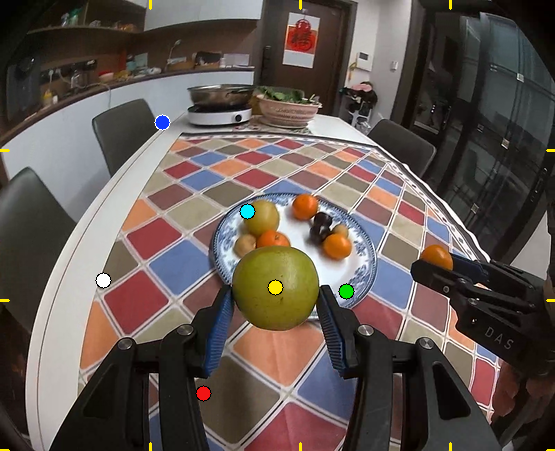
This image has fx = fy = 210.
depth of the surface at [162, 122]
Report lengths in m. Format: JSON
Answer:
{"estimate_m": 1.535}
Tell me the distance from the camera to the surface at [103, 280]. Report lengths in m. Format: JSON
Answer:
{"estimate_m": 0.203}
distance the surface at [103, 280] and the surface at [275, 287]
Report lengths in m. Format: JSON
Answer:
{"estimate_m": 0.245}
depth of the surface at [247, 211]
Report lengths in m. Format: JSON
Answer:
{"estimate_m": 0.266}
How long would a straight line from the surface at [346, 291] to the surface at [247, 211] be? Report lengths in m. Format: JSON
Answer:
{"estimate_m": 0.154}
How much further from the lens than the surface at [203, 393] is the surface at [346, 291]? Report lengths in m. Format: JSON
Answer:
{"estimate_m": 0.086}
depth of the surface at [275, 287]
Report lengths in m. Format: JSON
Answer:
{"estimate_m": 0.097}
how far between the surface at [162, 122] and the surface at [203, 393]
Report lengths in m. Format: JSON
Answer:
{"estimate_m": 2.050}
